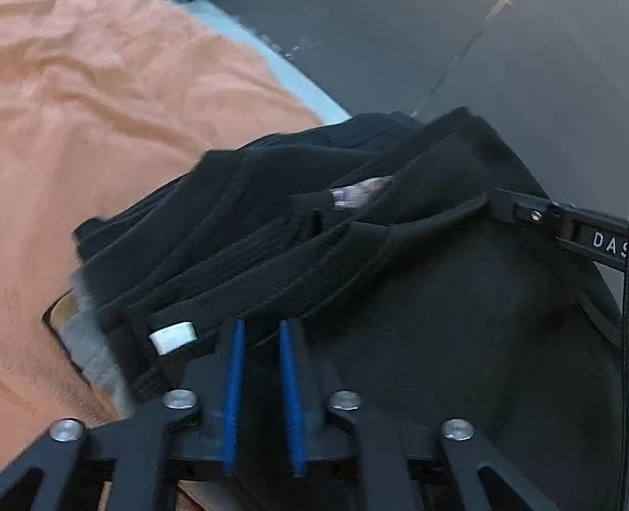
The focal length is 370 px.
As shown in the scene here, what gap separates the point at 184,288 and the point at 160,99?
0.172 m

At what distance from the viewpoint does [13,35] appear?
0.175 metres

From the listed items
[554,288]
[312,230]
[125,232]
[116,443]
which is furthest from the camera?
[554,288]

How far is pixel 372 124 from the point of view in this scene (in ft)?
0.828

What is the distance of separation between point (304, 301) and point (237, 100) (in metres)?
0.204

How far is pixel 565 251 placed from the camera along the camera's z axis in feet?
0.657

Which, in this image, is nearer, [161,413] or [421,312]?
[161,413]

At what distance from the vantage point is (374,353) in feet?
0.457

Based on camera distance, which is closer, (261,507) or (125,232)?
(261,507)

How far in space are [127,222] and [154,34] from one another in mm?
233

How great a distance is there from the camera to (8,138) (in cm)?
15.0

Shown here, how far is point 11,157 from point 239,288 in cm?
15.9

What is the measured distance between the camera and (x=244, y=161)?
14.4cm

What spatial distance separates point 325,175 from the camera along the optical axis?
0.170m

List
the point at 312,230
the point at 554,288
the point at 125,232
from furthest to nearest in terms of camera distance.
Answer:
the point at 554,288
the point at 312,230
the point at 125,232

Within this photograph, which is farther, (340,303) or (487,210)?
(487,210)

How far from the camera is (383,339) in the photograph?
14.3 cm

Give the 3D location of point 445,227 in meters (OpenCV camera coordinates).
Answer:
(0.065, -0.013, 0.172)

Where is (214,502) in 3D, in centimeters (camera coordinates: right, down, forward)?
(-3.0, 8.5, 10.1)

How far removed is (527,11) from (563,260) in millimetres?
839

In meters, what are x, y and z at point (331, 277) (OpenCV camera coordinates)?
(0.006, 0.008, 0.133)

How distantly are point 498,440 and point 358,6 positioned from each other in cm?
107.7

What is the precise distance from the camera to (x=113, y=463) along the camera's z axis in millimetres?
58
